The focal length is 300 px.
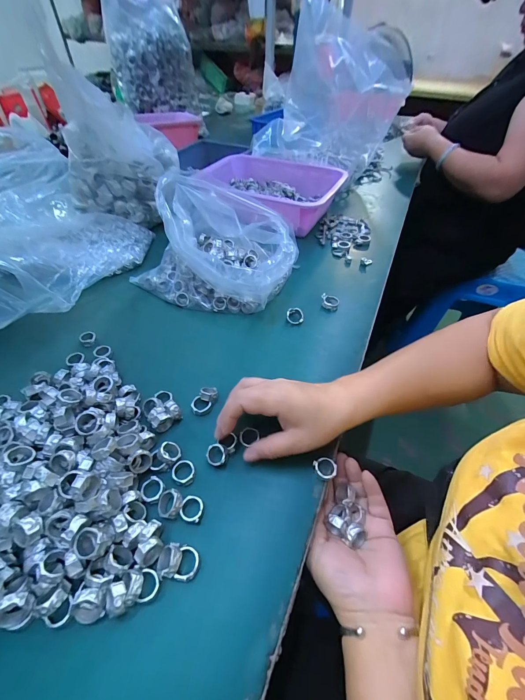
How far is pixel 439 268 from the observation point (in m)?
1.042

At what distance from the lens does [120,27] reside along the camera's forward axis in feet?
3.293

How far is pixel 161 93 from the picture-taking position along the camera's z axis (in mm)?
1031

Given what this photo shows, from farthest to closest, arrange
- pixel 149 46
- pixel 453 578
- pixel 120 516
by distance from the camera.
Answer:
pixel 149 46, pixel 120 516, pixel 453 578

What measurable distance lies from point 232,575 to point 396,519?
254mm

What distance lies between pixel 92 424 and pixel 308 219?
49.8 cm

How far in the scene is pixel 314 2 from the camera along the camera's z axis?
0.531m

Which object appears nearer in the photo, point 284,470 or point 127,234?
point 284,470

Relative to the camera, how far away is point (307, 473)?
0.299 meters

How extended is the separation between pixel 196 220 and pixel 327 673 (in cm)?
66.6

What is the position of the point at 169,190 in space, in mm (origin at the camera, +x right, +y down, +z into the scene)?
(-135, -232, 441)

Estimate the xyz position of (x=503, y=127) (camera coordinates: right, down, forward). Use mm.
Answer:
(510, -472, 643)

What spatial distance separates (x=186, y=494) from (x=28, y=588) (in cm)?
12.5

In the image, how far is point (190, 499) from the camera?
10.78 inches

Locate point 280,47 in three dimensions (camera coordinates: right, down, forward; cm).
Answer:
(10.7, -176.4, 176.8)

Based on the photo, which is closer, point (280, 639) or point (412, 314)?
point (280, 639)

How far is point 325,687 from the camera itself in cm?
32.8

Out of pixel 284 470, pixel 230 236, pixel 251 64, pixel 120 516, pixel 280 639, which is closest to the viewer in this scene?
pixel 280 639

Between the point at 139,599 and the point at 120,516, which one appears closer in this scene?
the point at 139,599

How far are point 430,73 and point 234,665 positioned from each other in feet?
8.431

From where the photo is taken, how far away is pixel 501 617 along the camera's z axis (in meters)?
0.157

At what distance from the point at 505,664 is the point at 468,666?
0.016 meters

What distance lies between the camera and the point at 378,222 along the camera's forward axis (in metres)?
0.665
